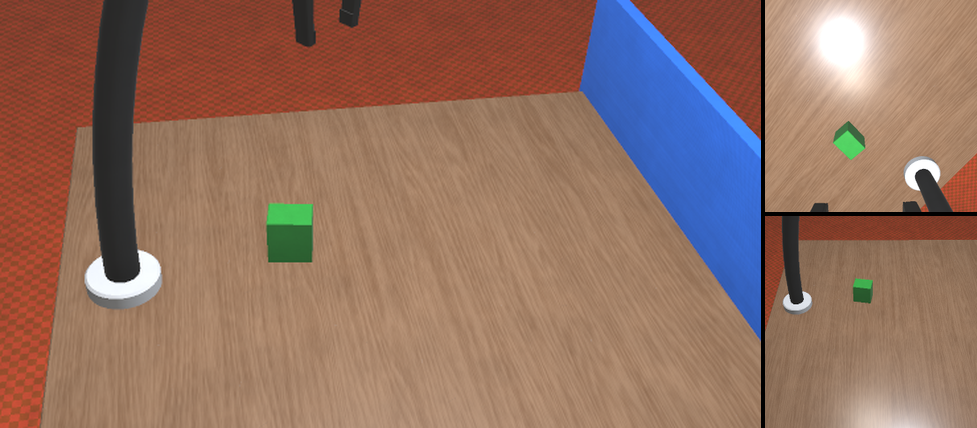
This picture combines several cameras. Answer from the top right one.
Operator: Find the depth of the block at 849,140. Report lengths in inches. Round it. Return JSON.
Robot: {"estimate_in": 17}
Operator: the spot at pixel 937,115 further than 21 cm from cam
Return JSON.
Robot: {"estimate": true}
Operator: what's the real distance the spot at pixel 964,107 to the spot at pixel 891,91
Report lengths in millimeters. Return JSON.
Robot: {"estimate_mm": 180}
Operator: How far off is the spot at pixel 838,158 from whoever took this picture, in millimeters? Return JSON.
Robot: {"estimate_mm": 523}
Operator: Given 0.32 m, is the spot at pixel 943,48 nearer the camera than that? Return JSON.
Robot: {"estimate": false}
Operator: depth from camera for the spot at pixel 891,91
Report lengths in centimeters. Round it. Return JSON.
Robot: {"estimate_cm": 49}
